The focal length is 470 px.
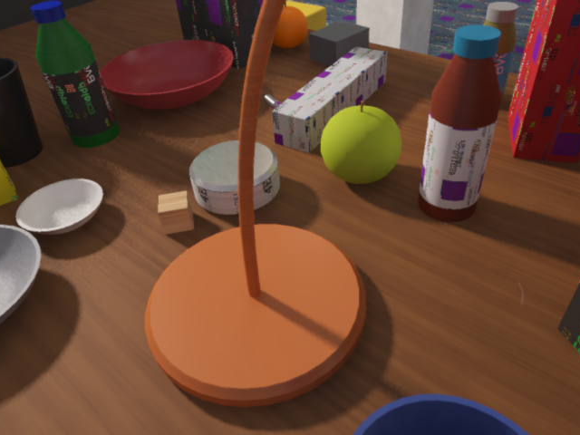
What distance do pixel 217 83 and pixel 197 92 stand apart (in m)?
0.033

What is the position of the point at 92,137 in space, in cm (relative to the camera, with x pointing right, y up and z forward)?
(-23.1, 9.4, 55.1)

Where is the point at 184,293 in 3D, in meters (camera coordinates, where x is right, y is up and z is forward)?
(-0.078, -0.056, 0.350)

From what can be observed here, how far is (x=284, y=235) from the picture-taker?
391 millimetres

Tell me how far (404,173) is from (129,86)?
405 mm

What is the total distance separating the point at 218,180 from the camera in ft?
1.401

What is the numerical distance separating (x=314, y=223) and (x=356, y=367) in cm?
14.9

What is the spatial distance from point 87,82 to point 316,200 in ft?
0.946

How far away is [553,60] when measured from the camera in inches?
16.21

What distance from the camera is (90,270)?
0.401 metres

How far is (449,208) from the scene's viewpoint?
15.95 inches

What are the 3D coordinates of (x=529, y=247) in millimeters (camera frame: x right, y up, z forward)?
(195, -25, 384)

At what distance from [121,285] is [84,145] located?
9.70 inches

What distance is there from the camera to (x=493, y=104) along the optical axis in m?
0.346

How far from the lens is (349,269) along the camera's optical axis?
0.356 m

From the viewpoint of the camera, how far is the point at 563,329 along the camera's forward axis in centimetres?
31.9

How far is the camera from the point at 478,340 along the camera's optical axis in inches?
12.69
